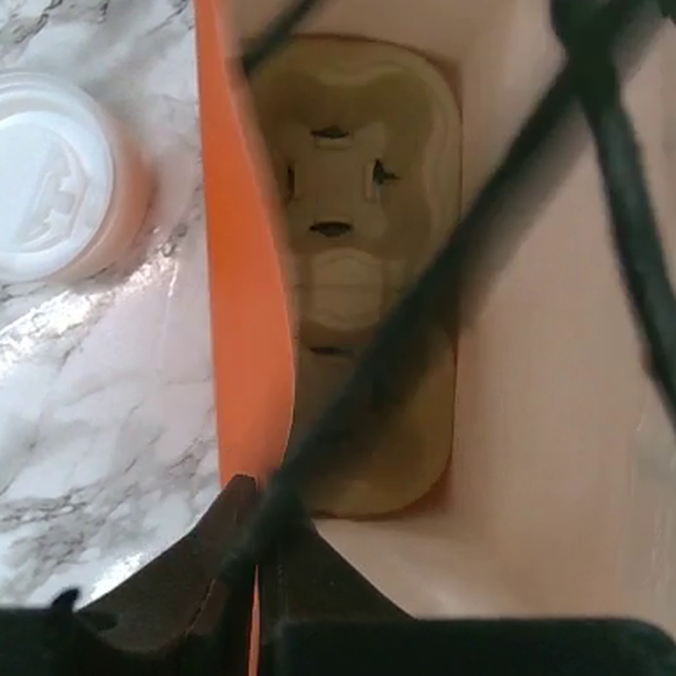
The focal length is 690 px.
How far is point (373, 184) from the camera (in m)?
0.33
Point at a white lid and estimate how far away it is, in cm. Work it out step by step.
Pixel: (18, 170)
Endpoints: (17, 73), (17, 281)
Size in pixels = 281 - 73 = 208 px
Physical size ≈ 9.2 cm
Depth = focal length × physical size / size in pixels = 690 × 9.2 / 208 = 30.5 cm
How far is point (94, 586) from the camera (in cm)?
38.8
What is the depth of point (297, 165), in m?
0.33
